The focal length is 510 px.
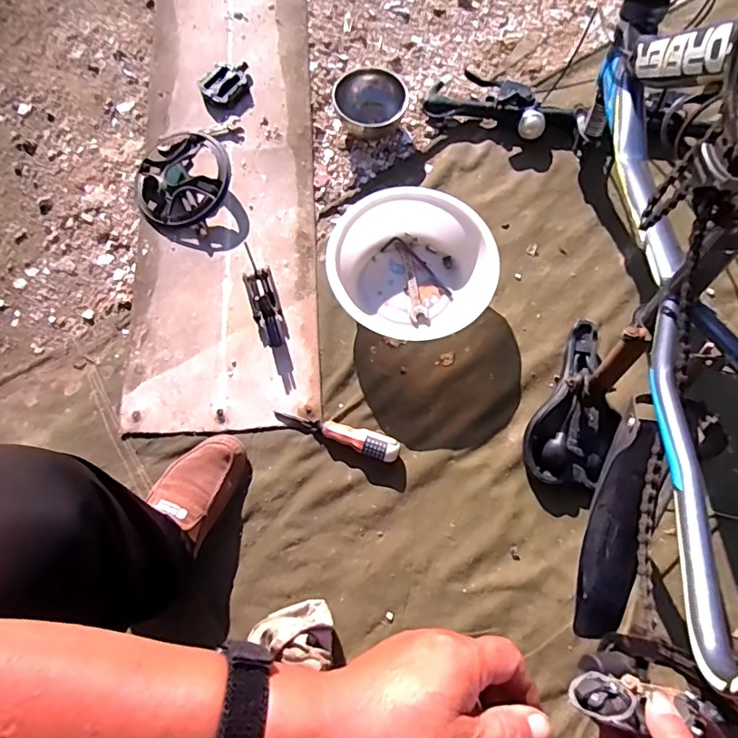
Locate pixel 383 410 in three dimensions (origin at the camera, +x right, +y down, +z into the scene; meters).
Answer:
(0.023, 0.063, 0.774)

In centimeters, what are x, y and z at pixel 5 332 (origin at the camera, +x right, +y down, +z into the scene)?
(-59.9, -6.1, 83.6)

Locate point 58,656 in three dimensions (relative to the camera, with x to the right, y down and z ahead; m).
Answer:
(-0.140, 0.130, 0.228)

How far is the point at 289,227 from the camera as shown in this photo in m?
0.86

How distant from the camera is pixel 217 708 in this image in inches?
9.25

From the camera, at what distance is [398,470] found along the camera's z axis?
0.75 m

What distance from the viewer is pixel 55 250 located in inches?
33.78

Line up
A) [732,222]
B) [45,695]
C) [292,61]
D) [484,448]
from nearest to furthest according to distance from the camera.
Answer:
[45,695] → [732,222] → [484,448] → [292,61]

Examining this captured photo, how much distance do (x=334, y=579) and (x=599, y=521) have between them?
358 millimetres

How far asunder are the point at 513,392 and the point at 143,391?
56.8 centimetres

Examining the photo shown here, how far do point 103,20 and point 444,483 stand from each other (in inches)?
40.67

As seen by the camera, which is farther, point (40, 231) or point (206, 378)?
point (40, 231)

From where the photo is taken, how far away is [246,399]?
77.4 cm

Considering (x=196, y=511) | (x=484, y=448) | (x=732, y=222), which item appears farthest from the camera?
(x=484, y=448)

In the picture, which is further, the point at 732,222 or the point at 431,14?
the point at 431,14

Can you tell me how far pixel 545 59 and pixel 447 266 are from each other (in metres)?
0.48

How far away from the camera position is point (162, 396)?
77.7cm

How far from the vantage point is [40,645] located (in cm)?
23.0

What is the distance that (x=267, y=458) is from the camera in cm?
75.3

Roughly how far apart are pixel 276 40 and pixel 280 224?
374 mm

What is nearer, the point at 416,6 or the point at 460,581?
the point at 460,581

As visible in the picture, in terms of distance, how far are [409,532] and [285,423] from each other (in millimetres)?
242

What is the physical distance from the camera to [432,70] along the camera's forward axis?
939 mm
